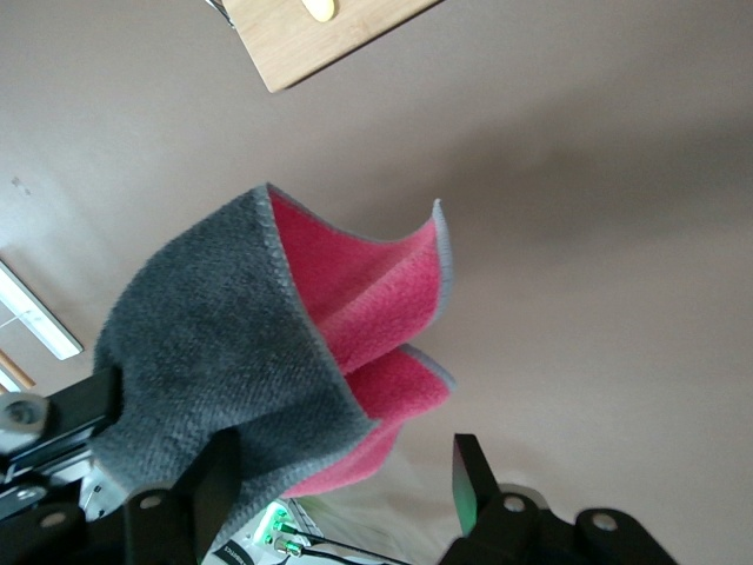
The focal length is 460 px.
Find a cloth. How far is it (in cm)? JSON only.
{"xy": [201, 318], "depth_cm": 16.2}
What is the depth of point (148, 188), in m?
0.566
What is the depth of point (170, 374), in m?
0.159
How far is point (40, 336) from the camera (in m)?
0.904
